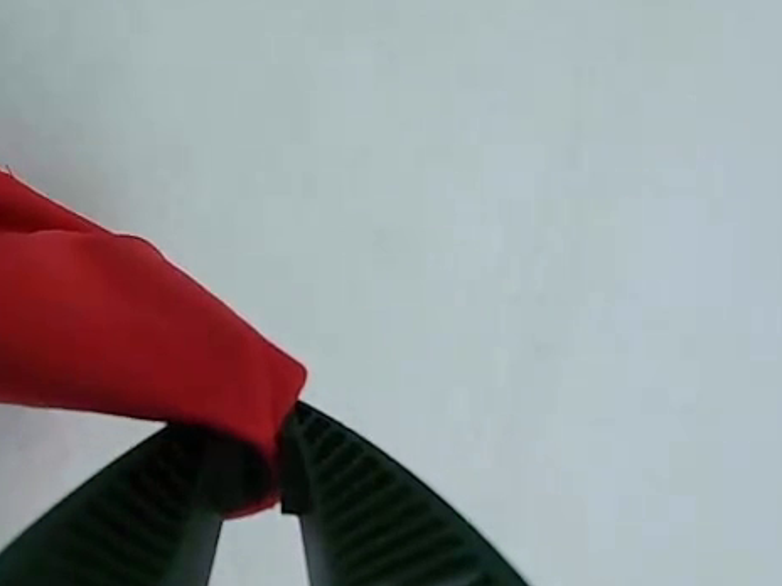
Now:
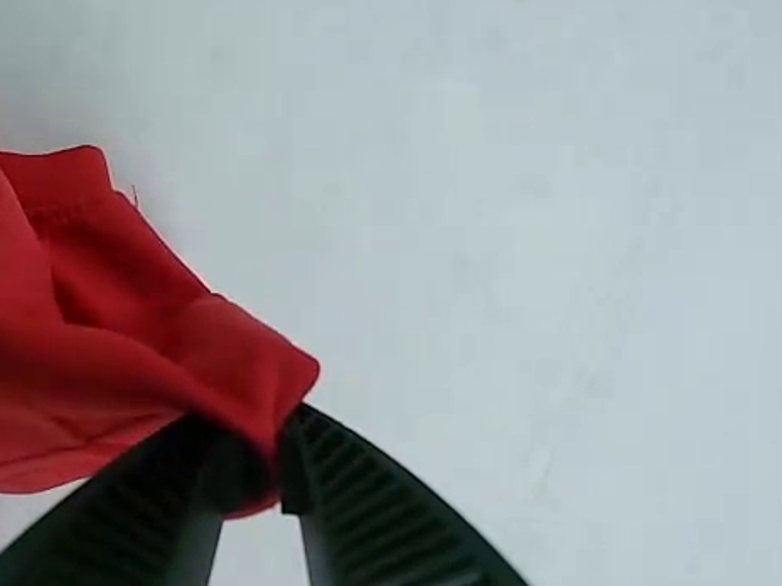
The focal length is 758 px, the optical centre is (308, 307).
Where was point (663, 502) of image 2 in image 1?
[630, 455]
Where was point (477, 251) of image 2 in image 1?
[398, 225]
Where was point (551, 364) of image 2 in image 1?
[492, 330]
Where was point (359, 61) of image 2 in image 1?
[247, 49]
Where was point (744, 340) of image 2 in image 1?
[694, 277]
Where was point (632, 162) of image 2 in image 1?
[550, 110]
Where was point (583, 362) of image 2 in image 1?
[526, 323]
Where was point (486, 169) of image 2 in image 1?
[395, 140]
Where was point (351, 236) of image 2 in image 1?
[263, 229]
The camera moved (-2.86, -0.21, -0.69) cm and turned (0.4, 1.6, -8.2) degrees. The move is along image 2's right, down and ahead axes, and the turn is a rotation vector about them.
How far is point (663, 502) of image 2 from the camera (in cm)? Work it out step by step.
Match in image 1: (630, 455)
Lens distortion: small
Without the rotation = (630, 455) rotated by (-0.4, -1.6, 8.2) degrees = (581, 501)
Disparity in x = 581 - 663 = -82 px
Pixels from centre = 581 - 308 = 273 px
Depth = (focal length * move right - pixels from centre * move ahead) / disparity = (758 * (-2.86) - 273 * (-0.69)) / (-82) = (-2167.88 - (-188.37)) / (-82) = -1979.51 / (-82) = 24.1 cm
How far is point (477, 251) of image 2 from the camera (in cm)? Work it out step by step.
Match in image 1: (398, 225)
Lens distortion: small
Without the rotation = (398, 225) rotated by (-0.4, -1.6, 8.2) degrees = (387, 243)
Disparity in x = 387 - 477 = -90 px
Pixels from centre = 387 - 308 = 79 px
Depth = (focal length * move right - pixels from centre * move ahead) / disparity = (758 * (-2.86) - 79 * (-0.69)) / (-90) = (-2167.88 - (-54.51)) / (-90) = -2113.37 / (-90) = 23.5 cm
